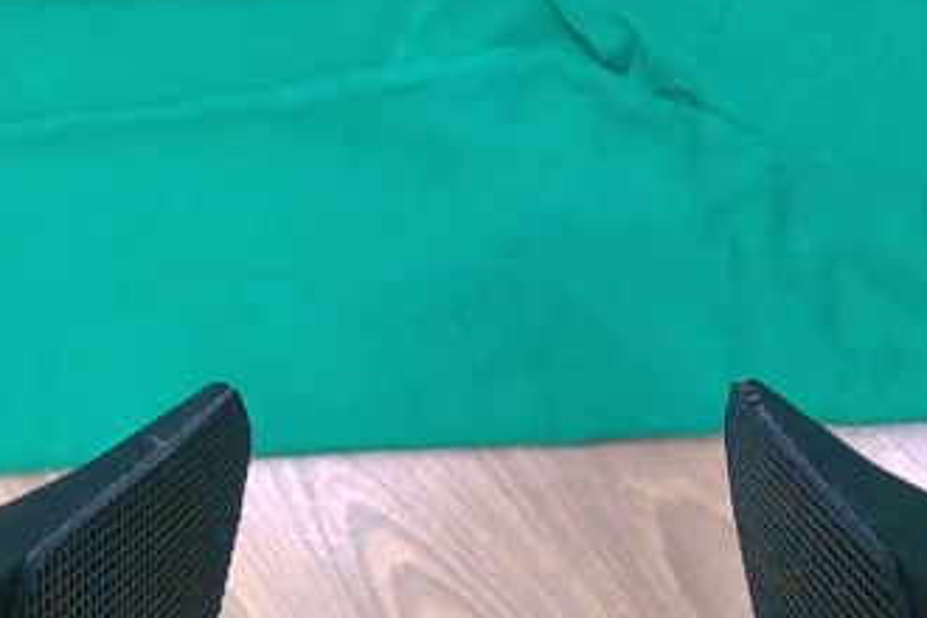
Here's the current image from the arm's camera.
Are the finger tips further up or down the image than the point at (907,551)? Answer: Up
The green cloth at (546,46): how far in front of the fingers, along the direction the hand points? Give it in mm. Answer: Approx. 177 millimetres
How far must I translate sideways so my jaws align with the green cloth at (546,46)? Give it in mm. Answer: 14 millimetres right
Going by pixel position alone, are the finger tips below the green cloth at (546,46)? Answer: Yes
